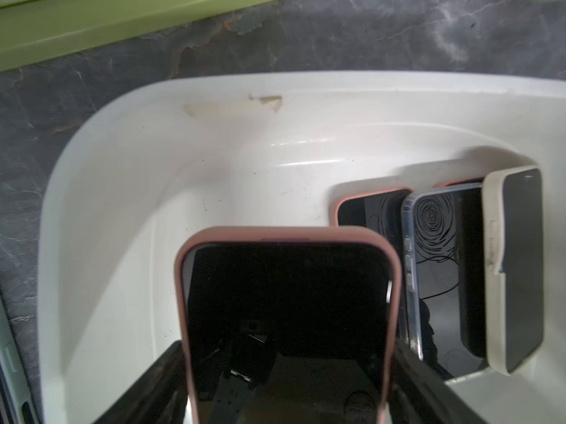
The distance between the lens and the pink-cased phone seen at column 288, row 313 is 80 mm.
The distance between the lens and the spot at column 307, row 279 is 78 mm.
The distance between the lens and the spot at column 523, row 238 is 189 mm.
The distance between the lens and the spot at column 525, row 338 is 195 mm.
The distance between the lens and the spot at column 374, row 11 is 192 mm.
